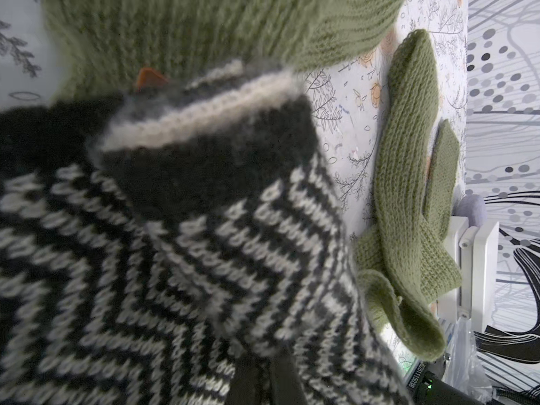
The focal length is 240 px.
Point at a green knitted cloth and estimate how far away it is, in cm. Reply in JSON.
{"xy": [407, 267], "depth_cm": 21.0}
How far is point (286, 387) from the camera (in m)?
0.065
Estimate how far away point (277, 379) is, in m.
0.068
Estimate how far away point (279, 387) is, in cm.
6.5
